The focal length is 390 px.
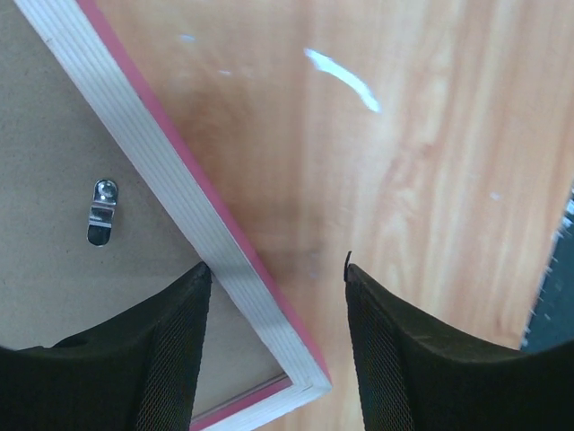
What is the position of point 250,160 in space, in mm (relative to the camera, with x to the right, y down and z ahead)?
(-14, -21, 146)

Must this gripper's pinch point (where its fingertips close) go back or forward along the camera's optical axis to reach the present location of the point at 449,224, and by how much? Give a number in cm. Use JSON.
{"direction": "forward", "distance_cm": 2.2}

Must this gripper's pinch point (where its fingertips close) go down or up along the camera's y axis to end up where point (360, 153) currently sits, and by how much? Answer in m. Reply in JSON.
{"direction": "up", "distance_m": 0.044}

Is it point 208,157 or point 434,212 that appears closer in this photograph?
point 208,157

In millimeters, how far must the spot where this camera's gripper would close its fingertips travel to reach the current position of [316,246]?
23

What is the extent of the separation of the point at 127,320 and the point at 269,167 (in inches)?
3.15

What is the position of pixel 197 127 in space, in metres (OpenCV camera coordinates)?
(-0.032, -0.031, 0.138)

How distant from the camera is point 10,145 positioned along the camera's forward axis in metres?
0.126

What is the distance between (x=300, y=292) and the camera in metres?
0.173

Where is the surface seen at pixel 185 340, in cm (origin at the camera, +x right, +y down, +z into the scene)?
(-2.6, 3.2, 9.8)

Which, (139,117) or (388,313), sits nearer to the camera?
(388,313)

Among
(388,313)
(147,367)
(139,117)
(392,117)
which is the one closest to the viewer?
(147,367)

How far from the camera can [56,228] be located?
5.44 inches

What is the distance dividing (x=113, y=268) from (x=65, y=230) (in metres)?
0.022

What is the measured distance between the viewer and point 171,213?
137 mm

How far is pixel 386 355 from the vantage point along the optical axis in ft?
0.276

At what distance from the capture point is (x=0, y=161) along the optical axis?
127 mm

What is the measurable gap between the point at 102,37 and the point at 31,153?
0.046 meters

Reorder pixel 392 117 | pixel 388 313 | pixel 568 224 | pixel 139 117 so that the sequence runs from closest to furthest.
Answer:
pixel 388 313 < pixel 139 117 < pixel 392 117 < pixel 568 224

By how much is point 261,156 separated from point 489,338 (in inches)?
6.16

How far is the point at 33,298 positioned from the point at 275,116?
4.59 inches

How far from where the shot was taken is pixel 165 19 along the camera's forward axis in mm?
123

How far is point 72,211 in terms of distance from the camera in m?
0.137

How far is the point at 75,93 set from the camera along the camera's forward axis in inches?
4.83

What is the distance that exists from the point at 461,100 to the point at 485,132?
18 millimetres

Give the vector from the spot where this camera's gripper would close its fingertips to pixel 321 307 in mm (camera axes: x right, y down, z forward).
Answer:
(19, 22, 29)

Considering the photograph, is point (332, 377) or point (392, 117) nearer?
point (392, 117)
